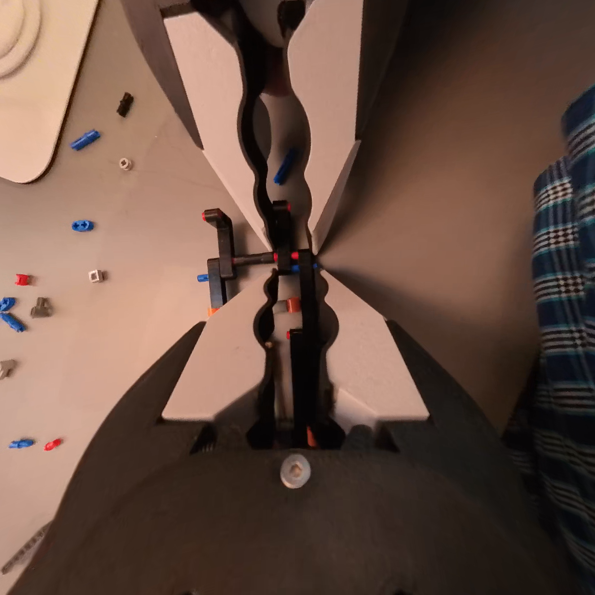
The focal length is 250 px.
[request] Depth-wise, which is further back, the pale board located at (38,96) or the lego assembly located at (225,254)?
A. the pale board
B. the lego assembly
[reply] A. the pale board
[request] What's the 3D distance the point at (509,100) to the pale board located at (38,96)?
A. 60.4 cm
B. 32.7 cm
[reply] B. 32.7 cm
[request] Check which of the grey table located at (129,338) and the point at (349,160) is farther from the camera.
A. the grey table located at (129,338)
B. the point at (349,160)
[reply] A. the grey table located at (129,338)
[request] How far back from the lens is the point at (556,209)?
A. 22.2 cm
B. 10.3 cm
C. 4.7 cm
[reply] B. 10.3 cm
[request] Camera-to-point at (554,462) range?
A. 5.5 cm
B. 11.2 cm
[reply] B. 11.2 cm
